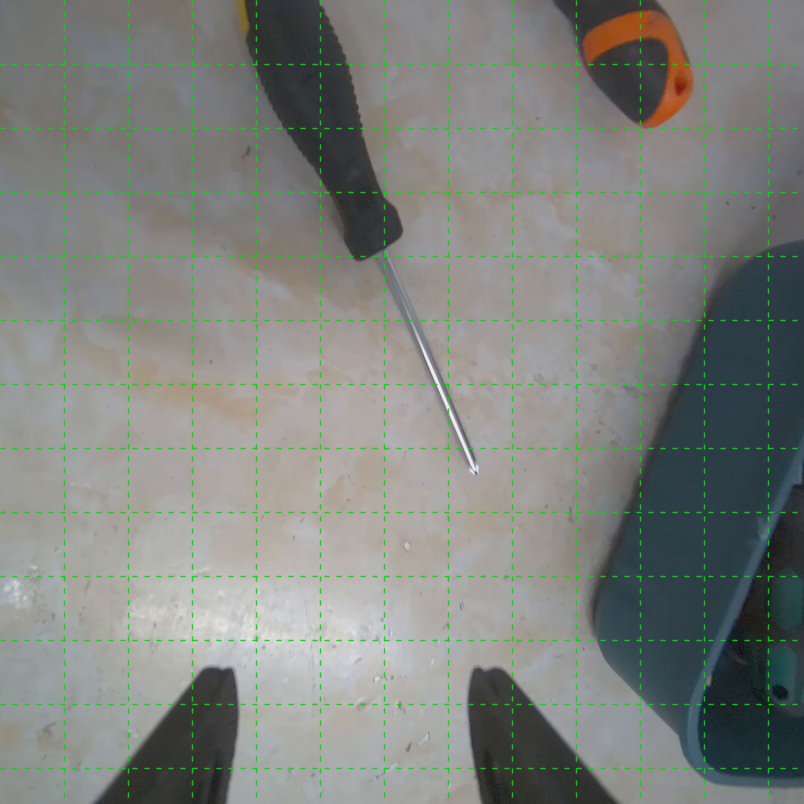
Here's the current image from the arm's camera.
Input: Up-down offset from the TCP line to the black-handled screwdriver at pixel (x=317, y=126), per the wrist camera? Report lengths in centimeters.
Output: 10.2 centimetres up
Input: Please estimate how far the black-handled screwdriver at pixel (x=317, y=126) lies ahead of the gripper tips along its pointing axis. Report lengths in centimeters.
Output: roughly 10.5 centimetres
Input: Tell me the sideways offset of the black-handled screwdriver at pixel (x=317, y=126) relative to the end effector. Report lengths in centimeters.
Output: 0.7 centimetres to the left
